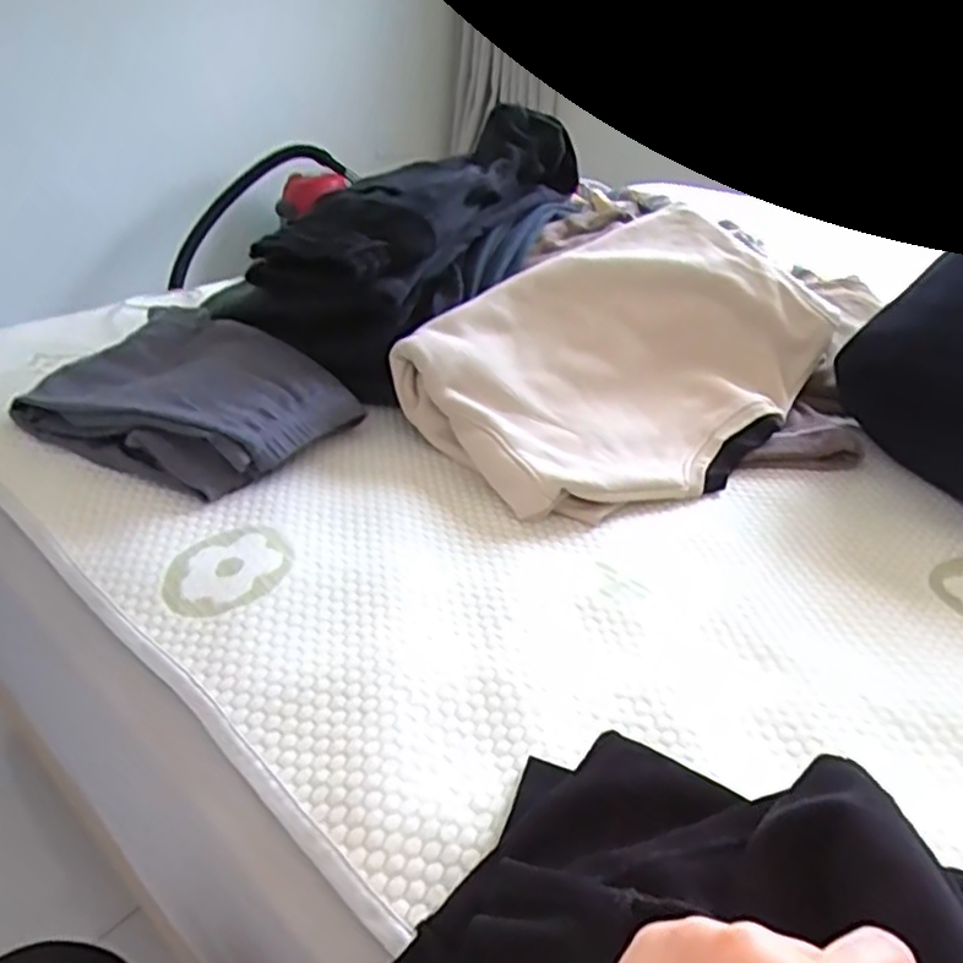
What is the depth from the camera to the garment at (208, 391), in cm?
75.1
